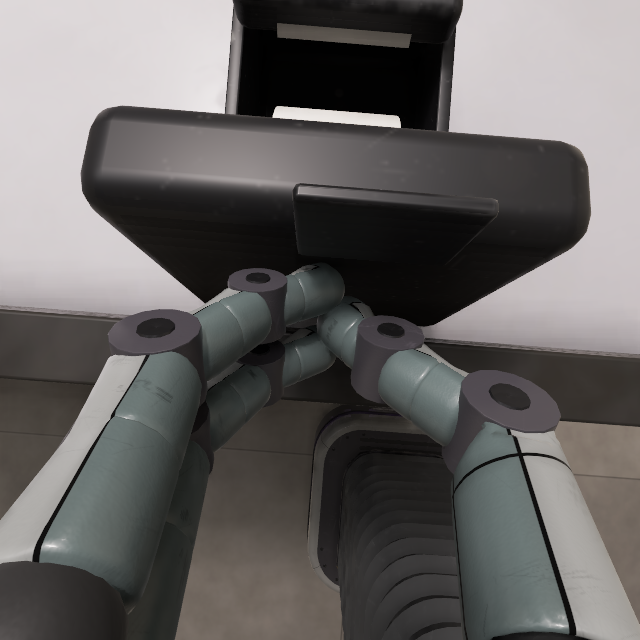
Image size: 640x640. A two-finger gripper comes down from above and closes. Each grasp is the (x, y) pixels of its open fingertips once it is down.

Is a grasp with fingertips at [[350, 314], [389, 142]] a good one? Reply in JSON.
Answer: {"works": true}

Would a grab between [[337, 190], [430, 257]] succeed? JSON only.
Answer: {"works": false, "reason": "finger_hits_object"}

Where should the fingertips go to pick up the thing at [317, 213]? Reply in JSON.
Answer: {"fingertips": [[381, 279], [385, 170]]}

